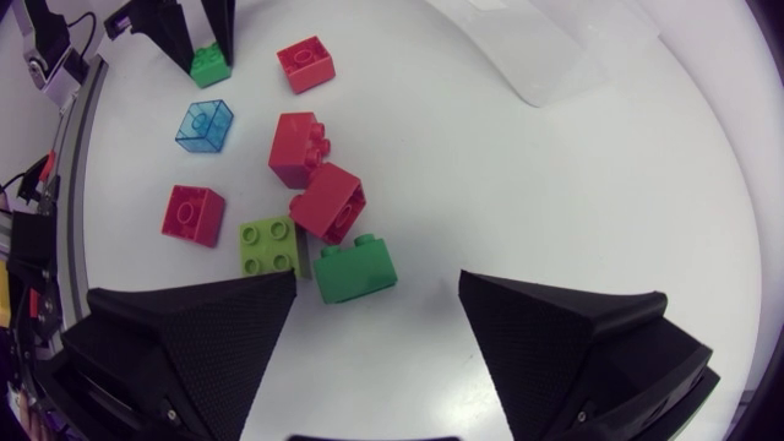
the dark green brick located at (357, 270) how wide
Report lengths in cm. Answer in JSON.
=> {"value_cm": 2.1}
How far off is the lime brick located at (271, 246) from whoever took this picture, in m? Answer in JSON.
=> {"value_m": 0.128}
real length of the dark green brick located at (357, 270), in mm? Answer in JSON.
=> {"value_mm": 33}
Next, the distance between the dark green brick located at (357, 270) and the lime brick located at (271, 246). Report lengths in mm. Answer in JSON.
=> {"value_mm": 47}
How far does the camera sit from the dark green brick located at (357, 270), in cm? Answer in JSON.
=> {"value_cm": 11.4}
